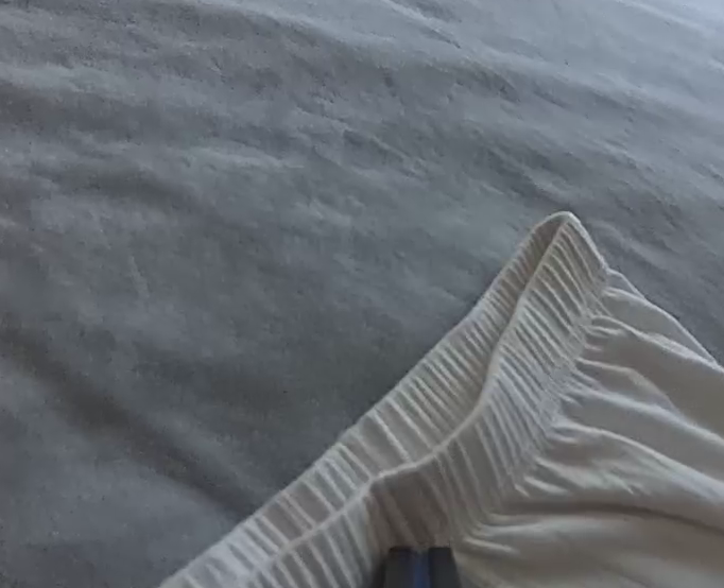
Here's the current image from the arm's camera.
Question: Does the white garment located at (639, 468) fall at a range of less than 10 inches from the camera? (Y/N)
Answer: Y

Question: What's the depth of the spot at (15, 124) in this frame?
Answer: 8.1 inches

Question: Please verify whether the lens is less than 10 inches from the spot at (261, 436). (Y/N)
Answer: Y

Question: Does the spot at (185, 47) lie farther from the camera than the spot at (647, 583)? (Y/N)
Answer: Y

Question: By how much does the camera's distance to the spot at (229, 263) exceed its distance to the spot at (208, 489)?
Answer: 1.8 inches

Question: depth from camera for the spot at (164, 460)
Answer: 6.0 inches

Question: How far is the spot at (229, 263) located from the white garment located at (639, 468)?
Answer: 4.5 inches

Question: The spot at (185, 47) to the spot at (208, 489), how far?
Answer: 6.7 inches

